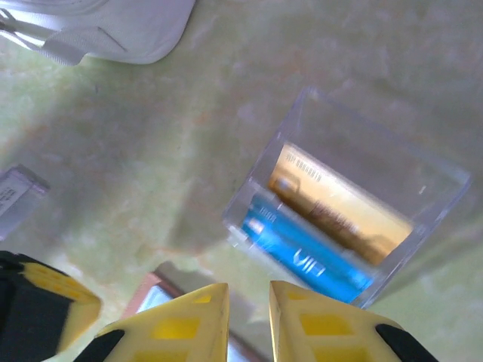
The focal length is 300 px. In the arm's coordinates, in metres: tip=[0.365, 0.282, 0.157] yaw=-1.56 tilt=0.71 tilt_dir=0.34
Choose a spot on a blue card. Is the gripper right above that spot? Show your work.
Blue card: pixel (302, 260)
Spot straight below the gripper: (293, 270)
Error right in the picture ≈ 0.007 m
Error up in the picture ≈ 0.007 m
Picture right, in the arm's axes = (cos(yaw), sin(yaw)) = (cos(-1.56), sin(-1.56)) = (0.011, -1.000)
Picture up, in the arm's axes = (-sin(yaw), cos(yaw)) = (1.000, 0.011)
Move = error right × picture right + error up × picture up = 0.007 × (0.011, -1.000) + 0.007 × (1.000, 0.011) = (0.007, -0.007) m
Target = tip + move = (0.365, 0.282) + (0.007, -0.007) = (0.372, 0.275) m
Distance to move = √(0.007² + (-0.007)²) = 0.010 m
Lined up (within 0.02 m)? 0.010 < 0.02, so yes
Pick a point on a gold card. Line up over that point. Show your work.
Gold card: pixel (332, 207)
Spot straight below the gripper: (293, 270)
Error right in the picture ≈ 0.028 m
Error up in the picture ≈ 0.039 m
Picture right, in the arm's axes = (cos(yaw), sin(yaw)) = (cos(-1.56), sin(-1.56)) = (0.011, -1.000)
Picture up, in the arm's axes = (-sin(yaw), cos(yaw)) = (1.000, 0.011)
Move = error right × picture right + error up × picture up = 0.028 × (0.011, -1.000) + 0.039 × (1.000, 0.011) = (0.039, -0.028) m
Target = tip + move = (0.365, 0.282) + (0.039, -0.028) = (0.404, 0.254) m
Distance to move = √(0.039² + (-0.028)²) = 0.048 m
Already lined up (within 0.02 m)? 0.048 ≥ 0.02, so no
